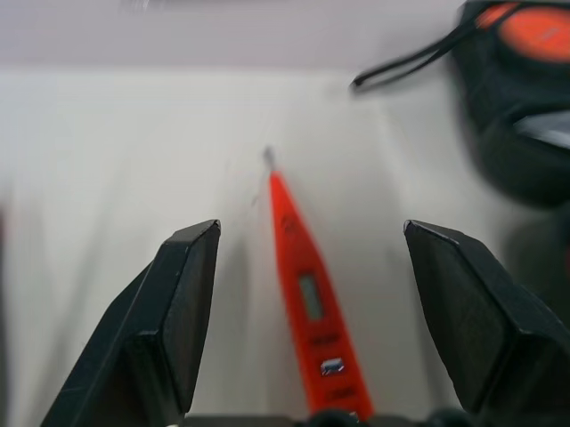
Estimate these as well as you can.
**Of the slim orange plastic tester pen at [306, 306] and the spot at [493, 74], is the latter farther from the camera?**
Yes.

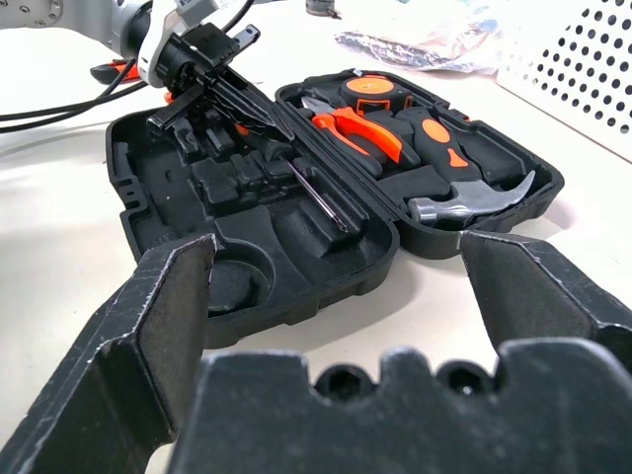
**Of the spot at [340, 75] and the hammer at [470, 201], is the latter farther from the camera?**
No.

